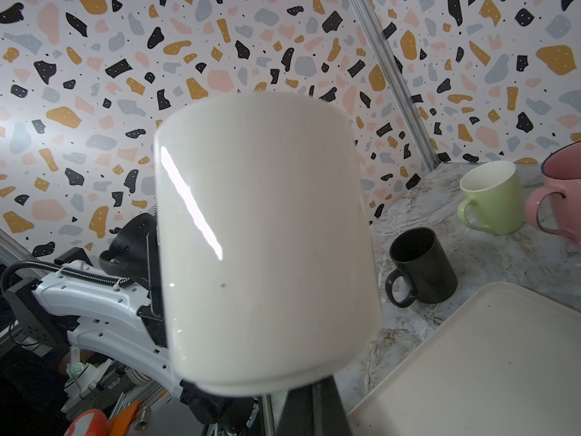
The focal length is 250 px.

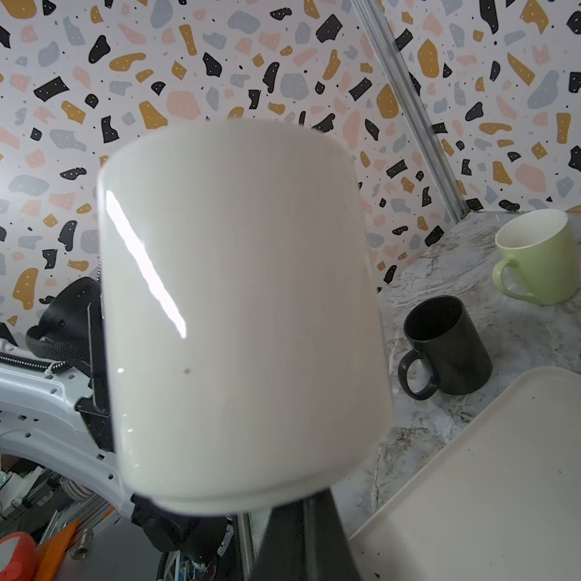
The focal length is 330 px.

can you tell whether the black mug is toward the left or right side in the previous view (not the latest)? right
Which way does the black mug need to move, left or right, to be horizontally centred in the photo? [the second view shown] left
